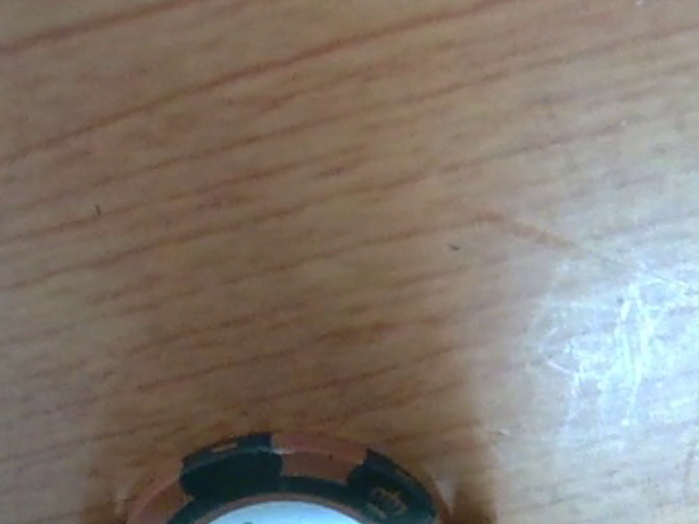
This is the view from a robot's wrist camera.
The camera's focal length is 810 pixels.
(1) From this vantage point, how far off is pixel (524, 498)? Report lengths in metres. Answer in a sentence.
Solution: It's roughly 0.092 m from the lens.
(2) What's the depth to pixel (370, 271)? Report lengths in metres. Tell me briefly.
Solution: 0.080 m.
(3) What's the camera's distance to pixel (533, 366)? Report lengths in metres. Tell me briefly.
Solution: Roughly 0.085 m from the viewpoint.
(4) I'd like the distance from the camera to pixel (380, 376). Report lengths in metres. Tell me briefly.
Solution: Maybe 0.085 m.
